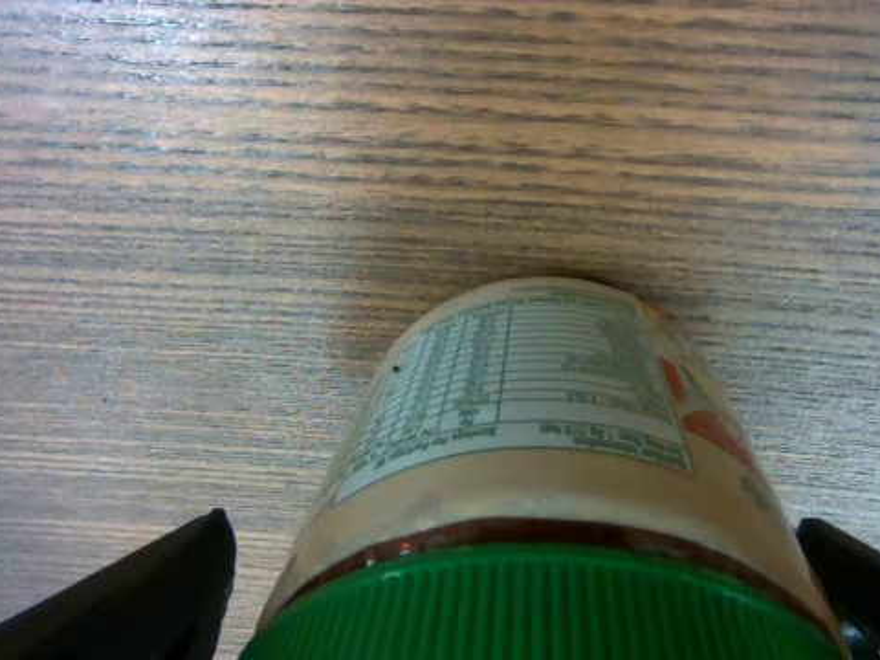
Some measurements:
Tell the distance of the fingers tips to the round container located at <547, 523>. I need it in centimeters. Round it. The distance separating the round container located at <547, 523> from the fingertips is 4 centimeters.
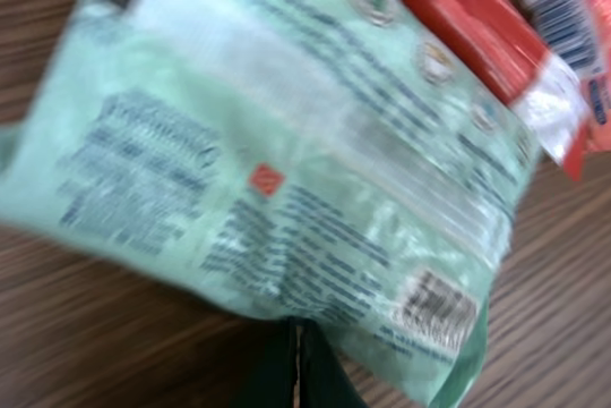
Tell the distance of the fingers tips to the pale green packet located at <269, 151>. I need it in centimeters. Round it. The distance separating the pale green packet located at <269, 151> from the fingertips is 5 centimeters.
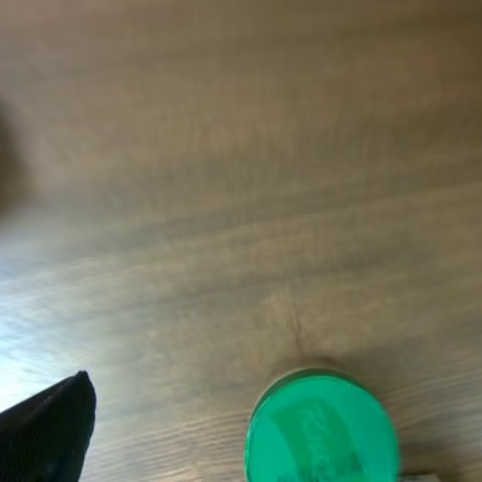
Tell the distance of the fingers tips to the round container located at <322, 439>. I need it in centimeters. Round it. The distance separating the round container located at <322, 439> from the fingertips is 10 centimeters.
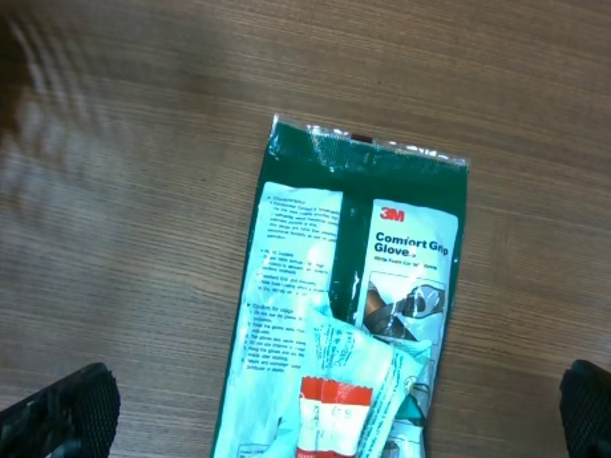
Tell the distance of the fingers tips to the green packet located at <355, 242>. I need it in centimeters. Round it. The distance separating the green packet located at <355, 242> from the fingertips is 18 centimeters.
